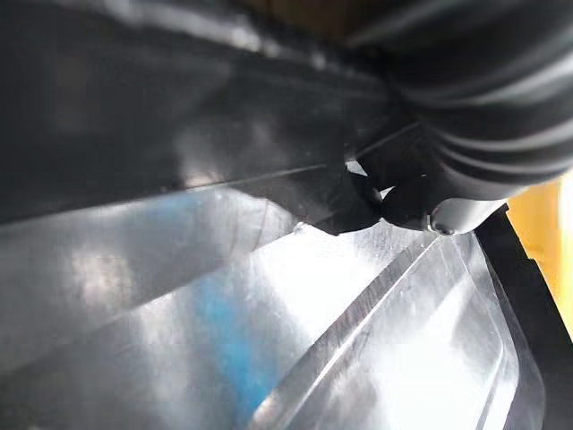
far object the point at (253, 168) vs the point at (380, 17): the point at (253, 168)
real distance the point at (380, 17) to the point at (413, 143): 5.1 cm
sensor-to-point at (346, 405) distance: 7.6 cm
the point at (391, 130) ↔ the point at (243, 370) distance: 7.9 cm
